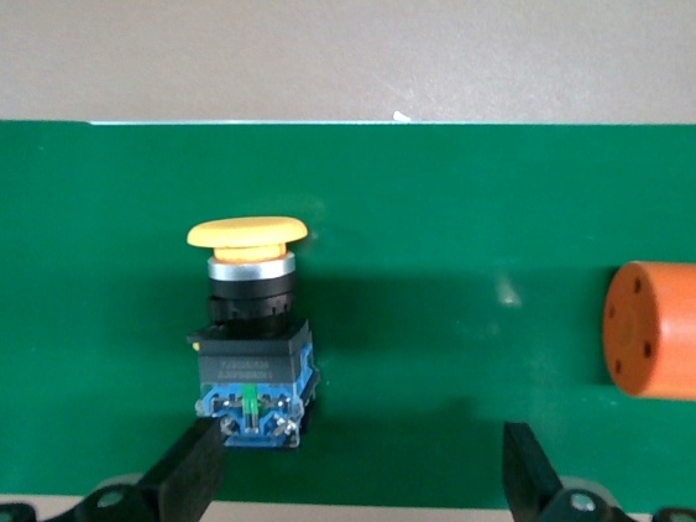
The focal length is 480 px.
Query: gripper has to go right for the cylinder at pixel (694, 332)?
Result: Yes
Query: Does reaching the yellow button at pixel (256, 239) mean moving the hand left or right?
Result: left
